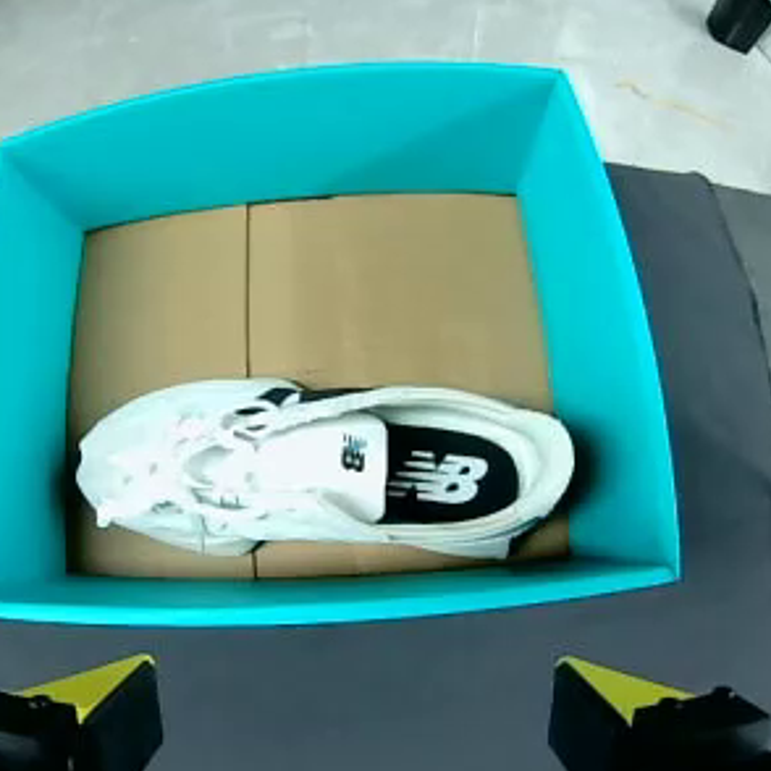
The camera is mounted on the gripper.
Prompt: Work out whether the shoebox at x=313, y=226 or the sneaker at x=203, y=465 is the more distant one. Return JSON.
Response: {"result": "shoebox"}

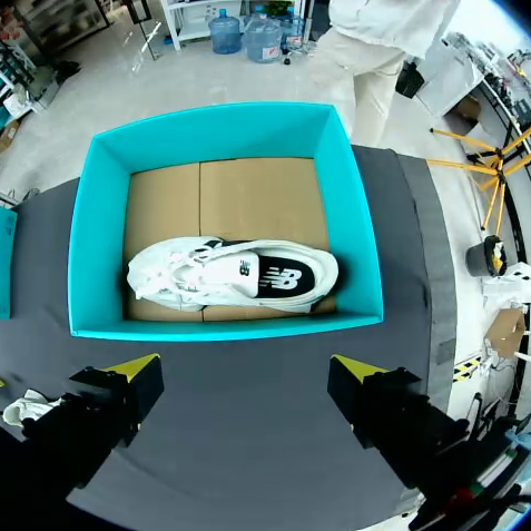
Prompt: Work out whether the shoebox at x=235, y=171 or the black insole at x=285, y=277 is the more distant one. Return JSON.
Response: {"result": "shoebox"}

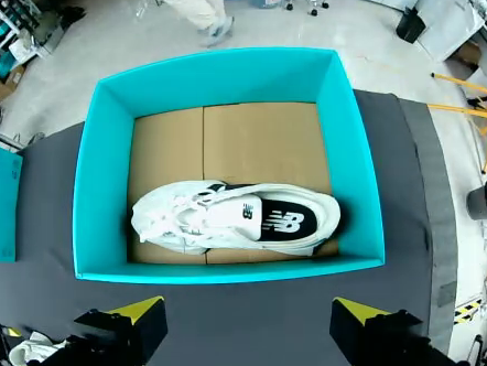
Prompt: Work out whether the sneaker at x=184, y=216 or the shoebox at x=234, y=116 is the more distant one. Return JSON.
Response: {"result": "shoebox"}

